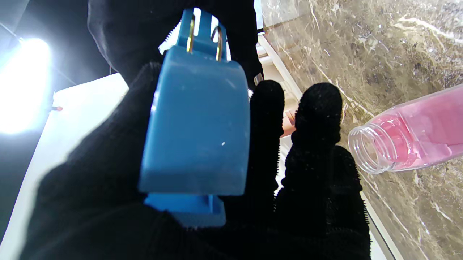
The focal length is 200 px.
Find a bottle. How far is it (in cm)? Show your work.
Location: (410, 138)
Opposite edges: (401, 104), (422, 167)
Apparent span = sqrt((422 - 401)**2 + (167 - 104)**2) = 66 px
Real span ~ 5.5 cm
Distance from the camera = focal length * real span / apparent span = 200 * 5.5 / 66 = 16.7 cm
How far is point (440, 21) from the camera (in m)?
0.200
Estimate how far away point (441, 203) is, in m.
0.268
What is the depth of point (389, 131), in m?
0.173
